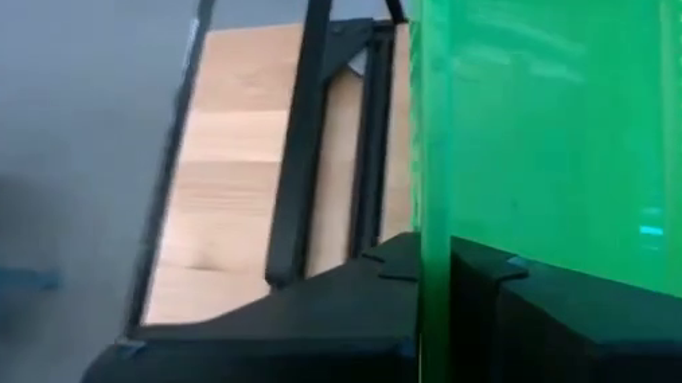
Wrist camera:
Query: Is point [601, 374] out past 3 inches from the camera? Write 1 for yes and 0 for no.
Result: 0
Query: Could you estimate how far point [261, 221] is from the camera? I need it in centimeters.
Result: 35.4
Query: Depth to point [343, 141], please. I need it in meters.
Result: 0.355
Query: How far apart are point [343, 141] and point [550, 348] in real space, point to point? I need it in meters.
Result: 0.319
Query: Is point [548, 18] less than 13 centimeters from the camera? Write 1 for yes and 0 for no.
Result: 0
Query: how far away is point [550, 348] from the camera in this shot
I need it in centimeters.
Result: 4.2
